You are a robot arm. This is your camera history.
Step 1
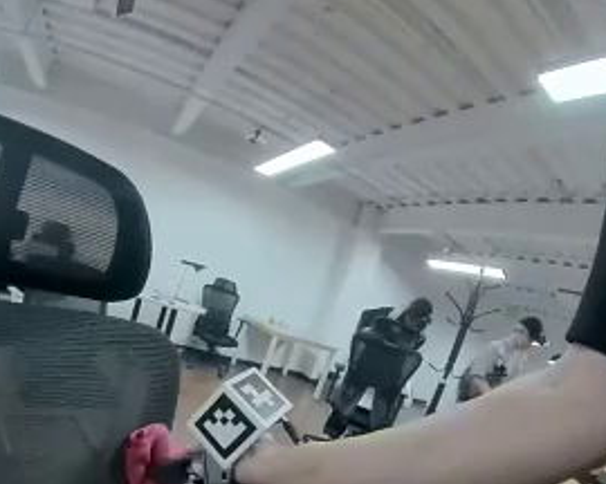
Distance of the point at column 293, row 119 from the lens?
359 centimeters.
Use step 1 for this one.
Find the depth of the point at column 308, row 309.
459 centimeters.
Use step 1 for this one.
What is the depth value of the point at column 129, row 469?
30 centimeters.
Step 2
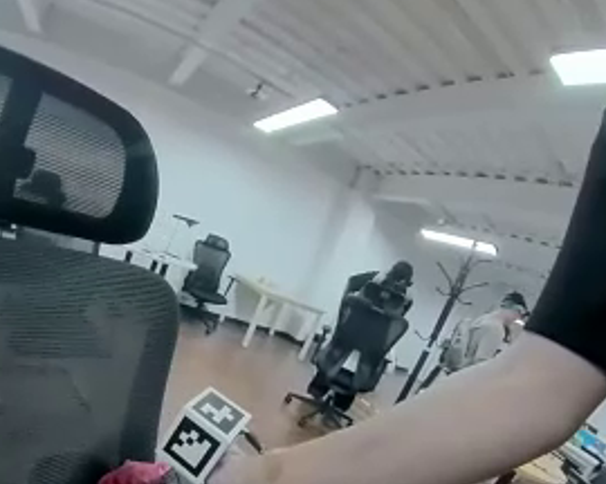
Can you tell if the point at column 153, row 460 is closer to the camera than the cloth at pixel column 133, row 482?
No.
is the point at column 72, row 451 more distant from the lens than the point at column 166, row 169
No.
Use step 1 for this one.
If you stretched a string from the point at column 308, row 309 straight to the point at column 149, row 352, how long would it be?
431 centimeters.
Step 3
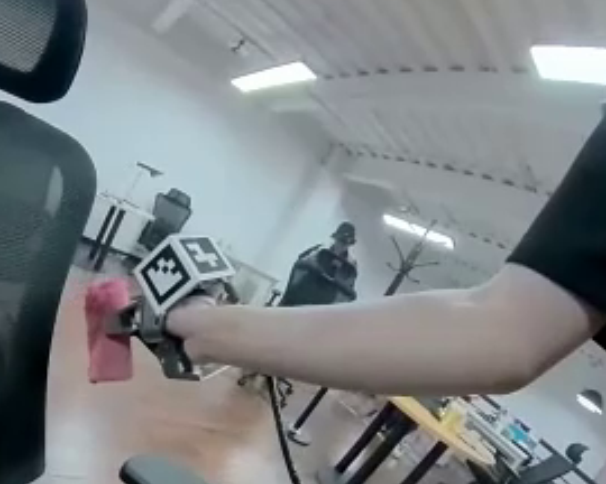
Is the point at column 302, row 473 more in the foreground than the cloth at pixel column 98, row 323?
No.
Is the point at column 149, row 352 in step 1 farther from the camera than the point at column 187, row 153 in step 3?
No.
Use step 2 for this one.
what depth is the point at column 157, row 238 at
364 centimeters.
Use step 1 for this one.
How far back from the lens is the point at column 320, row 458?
27 centimeters.
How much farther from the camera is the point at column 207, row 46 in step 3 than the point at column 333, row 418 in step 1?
102 centimeters.
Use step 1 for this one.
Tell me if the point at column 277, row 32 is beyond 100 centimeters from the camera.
Yes.
